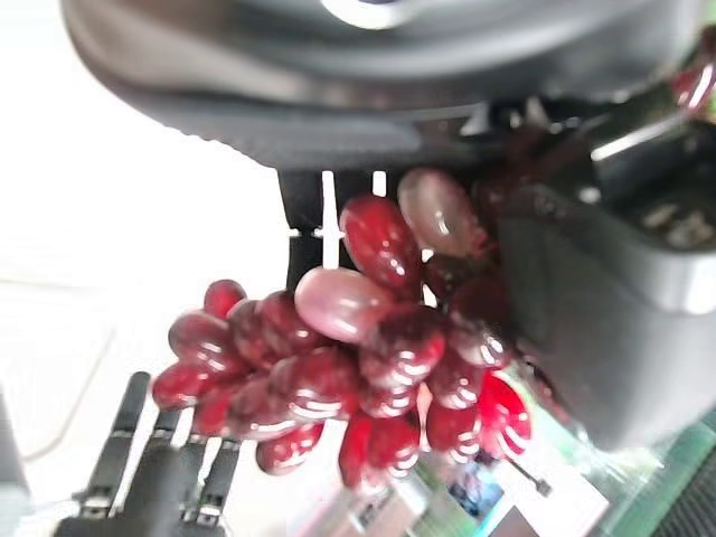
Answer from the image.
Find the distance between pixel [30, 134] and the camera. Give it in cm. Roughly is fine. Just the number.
49

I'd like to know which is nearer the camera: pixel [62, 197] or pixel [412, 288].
pixel [412, 288]

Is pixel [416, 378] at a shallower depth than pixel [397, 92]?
Nope

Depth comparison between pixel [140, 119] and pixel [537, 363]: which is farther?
pixel [140, 119]

